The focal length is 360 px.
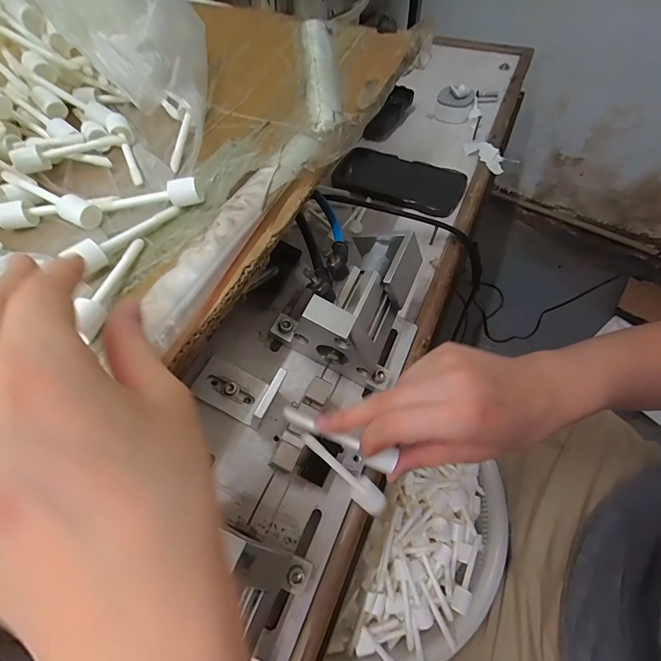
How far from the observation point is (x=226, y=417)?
27.8 centimetres

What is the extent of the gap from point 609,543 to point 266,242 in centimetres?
38.4

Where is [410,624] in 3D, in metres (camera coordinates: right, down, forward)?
(0.085, 0.311, 0.382)

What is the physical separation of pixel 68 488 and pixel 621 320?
146.4 centimetres

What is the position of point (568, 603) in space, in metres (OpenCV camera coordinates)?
(0.207, 0.238, 0.315)

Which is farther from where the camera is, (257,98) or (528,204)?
(528,204)

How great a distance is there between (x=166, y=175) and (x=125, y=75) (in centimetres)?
9.0

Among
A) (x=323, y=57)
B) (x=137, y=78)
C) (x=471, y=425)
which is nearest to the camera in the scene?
(x=471, y=425)

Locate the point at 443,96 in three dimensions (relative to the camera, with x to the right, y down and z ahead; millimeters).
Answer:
(172, -355, 548)

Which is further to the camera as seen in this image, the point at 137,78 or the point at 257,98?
the point at 257,98

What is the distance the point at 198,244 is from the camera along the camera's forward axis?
0.22m

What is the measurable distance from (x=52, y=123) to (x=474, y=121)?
0.52 meters

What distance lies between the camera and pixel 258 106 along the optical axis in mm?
324

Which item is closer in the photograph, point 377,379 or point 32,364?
point 32,364

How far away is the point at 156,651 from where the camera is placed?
0.09 metres

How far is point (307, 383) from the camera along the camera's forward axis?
30.6cm

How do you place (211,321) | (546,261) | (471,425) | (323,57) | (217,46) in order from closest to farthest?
(471,425) < (211,321) < (323,57) < (217,46) < (546,261)

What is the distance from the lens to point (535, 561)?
366 millimetres

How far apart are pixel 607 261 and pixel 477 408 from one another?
1.39m

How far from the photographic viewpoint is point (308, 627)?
247 millimetres

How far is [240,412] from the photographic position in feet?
0.91

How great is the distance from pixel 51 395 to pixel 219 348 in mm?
202

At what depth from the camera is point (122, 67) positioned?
27.6 centimetres
